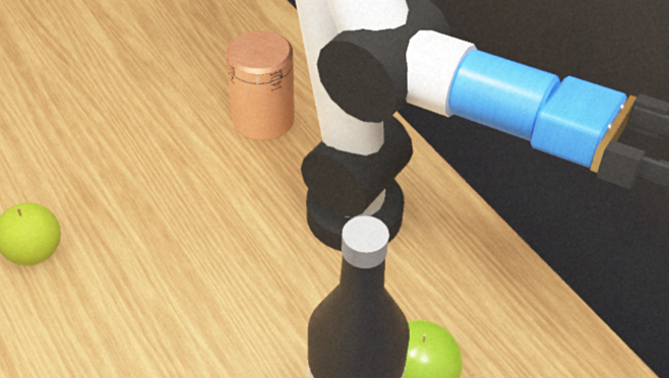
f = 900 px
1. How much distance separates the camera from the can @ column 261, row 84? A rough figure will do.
0.99 meters
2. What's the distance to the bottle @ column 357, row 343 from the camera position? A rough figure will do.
0.63 meters
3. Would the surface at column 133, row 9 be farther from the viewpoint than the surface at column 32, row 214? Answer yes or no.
yes
